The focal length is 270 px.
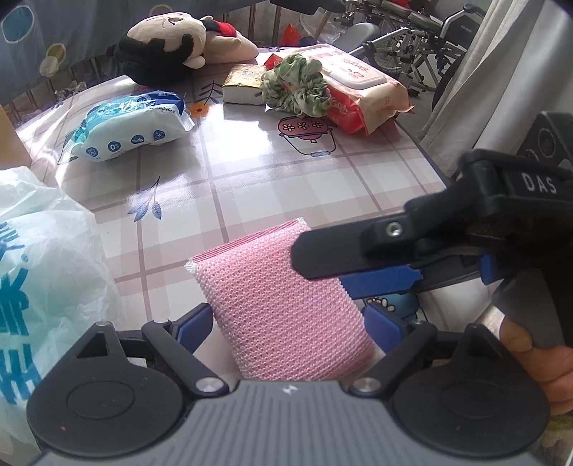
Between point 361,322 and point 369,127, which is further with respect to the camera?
point 369,127

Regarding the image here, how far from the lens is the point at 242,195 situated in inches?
9.43

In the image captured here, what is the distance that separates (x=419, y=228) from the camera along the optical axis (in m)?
0.073

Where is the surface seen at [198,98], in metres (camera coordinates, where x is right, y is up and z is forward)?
(-0.123, 0.199, 0.311)

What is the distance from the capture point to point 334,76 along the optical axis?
0.920 feet

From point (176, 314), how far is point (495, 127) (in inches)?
39.49

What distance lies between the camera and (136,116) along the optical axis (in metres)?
0.208

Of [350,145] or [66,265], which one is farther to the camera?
[350,145]

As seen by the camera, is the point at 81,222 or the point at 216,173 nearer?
the point at 81,222

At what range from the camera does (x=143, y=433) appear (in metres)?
0.040

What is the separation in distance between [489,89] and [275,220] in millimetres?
930

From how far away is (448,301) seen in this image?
20.3 cm

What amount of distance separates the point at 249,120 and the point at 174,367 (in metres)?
0.294

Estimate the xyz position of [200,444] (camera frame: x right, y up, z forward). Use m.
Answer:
(-0.018, -0.040, 0.041)

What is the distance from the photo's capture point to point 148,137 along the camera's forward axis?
226 mm

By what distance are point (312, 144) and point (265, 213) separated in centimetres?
10.9

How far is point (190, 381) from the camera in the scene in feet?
0.203
